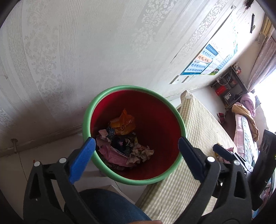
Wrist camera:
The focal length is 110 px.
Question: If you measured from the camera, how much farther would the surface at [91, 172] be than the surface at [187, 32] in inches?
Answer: 8.1

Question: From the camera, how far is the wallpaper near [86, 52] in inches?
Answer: 8.3

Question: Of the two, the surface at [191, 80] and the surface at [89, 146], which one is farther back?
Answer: surface at [191, 80]

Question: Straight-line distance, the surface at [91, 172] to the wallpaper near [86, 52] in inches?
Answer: 23.7

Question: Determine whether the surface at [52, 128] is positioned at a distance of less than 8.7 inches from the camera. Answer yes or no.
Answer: No.

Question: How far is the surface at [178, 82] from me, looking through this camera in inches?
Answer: 29.2

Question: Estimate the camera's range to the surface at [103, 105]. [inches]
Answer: 10.3

